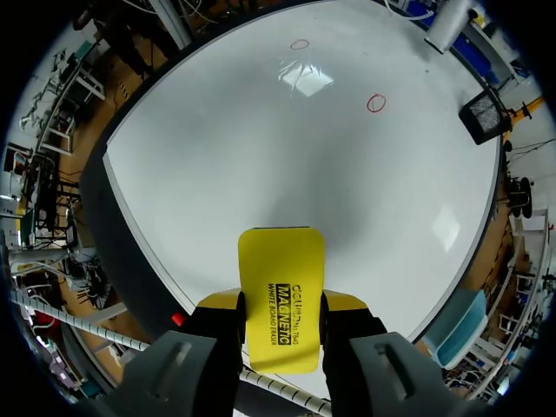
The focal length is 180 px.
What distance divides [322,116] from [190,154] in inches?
6.41

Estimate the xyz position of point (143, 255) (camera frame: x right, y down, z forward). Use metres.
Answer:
(-0.185, 0.057, 0.188)

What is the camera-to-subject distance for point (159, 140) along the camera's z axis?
19.9 cm

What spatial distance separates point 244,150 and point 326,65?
177 mm

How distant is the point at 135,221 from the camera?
192 millimetres

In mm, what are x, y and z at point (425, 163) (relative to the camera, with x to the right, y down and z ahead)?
(184, -63, 177)

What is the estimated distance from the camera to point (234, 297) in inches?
3.31

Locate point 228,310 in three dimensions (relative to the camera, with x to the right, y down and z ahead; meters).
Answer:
(-0.025, 0.045, 0.073)

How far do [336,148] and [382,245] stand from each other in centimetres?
11.7

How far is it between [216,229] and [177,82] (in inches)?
10.13

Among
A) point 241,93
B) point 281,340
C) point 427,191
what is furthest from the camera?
point 241,93

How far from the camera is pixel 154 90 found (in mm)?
210

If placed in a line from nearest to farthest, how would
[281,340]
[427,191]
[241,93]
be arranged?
1. [281,340]
2. [427,191]
3. [241,93]

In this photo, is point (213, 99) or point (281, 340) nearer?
point (281, 340)

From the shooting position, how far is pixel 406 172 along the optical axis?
17.8 cm

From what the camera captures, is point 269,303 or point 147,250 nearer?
point 269,303

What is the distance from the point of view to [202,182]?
0.190 metres

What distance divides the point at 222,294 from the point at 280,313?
0.107 feet

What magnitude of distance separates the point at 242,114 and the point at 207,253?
0.166m

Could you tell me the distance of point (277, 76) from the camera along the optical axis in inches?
7.73

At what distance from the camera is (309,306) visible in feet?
0.292

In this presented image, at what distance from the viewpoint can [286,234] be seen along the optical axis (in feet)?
0.308

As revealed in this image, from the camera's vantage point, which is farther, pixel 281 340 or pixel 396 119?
pixel 396 119
